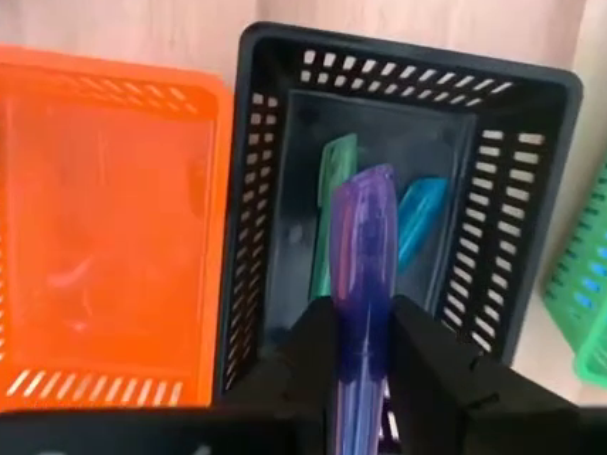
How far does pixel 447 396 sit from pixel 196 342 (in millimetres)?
178

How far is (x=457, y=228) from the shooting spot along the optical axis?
0.685 ft

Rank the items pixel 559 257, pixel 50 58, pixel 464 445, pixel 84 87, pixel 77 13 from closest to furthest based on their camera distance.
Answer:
pixel 464 445 → pixel 50 58 → pixel 84 87 → pixel 77 13 → pixel 559 257

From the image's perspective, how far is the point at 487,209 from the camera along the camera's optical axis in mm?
189

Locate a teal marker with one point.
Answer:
[419,223]

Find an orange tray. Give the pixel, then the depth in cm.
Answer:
(51,223), 20.7 cm

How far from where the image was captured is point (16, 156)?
0.656 feet

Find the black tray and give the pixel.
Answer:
[546,152]

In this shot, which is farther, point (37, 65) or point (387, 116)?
point (387, 116)

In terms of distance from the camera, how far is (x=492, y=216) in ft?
0.604

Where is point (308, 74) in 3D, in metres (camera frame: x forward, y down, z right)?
(0.178, -0.059, 0.002)

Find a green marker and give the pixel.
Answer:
(333, 194)

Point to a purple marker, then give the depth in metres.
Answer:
(362, 285), 0.093 metres

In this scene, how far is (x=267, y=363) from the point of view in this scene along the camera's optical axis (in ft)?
0.234

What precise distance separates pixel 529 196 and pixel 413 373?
114mm

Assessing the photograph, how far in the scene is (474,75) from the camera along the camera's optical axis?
0.153 m

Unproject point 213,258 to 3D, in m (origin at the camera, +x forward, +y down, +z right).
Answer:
(0.158, 0.011, -0.031)

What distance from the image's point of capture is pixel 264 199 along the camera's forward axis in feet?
0.635

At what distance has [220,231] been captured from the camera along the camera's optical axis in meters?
0.156

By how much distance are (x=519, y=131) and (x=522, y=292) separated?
6.1cm

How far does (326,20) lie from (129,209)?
0.385ft

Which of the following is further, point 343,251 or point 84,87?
point 84,87
